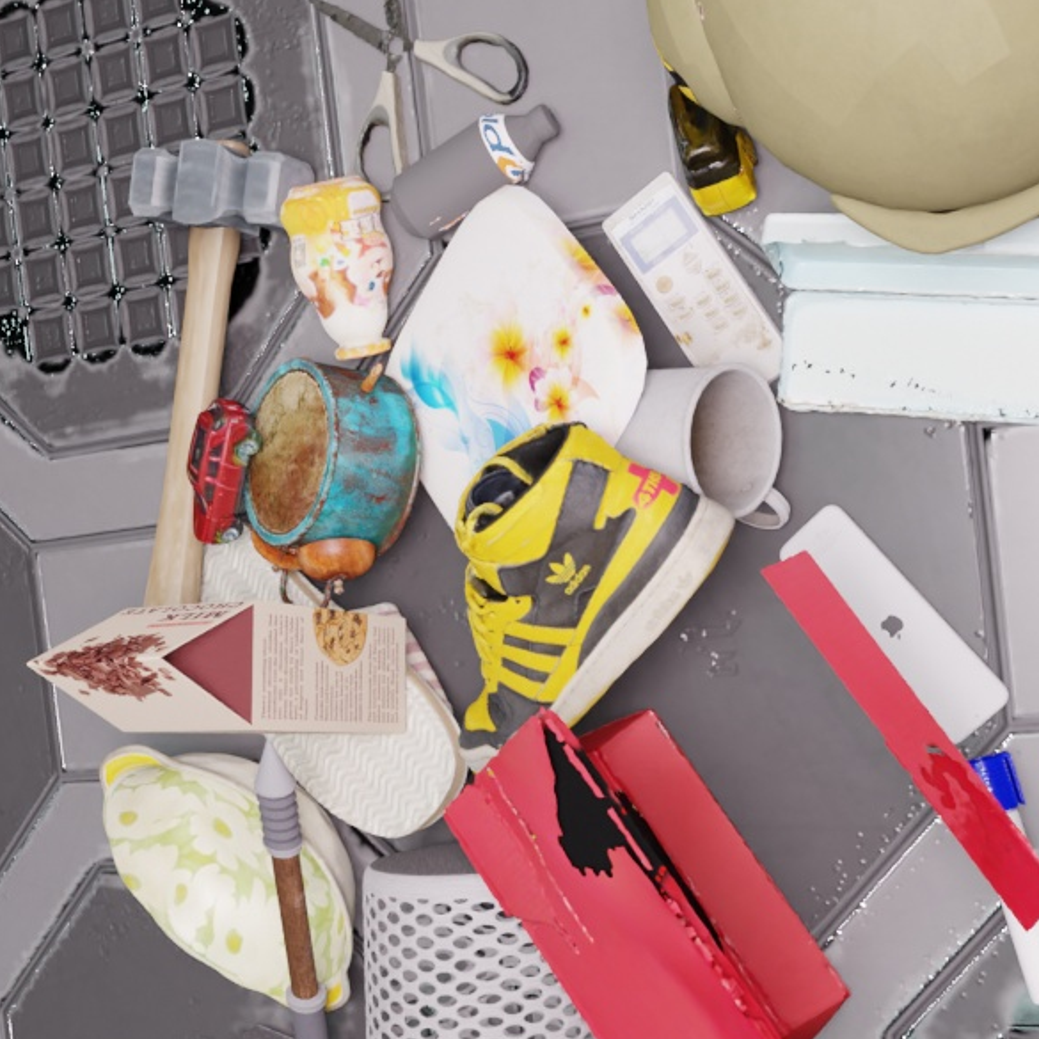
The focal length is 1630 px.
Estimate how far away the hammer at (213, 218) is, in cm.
105.5
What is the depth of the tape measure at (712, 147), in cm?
90.0
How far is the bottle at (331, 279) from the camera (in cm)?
100.9
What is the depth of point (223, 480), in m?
0.988
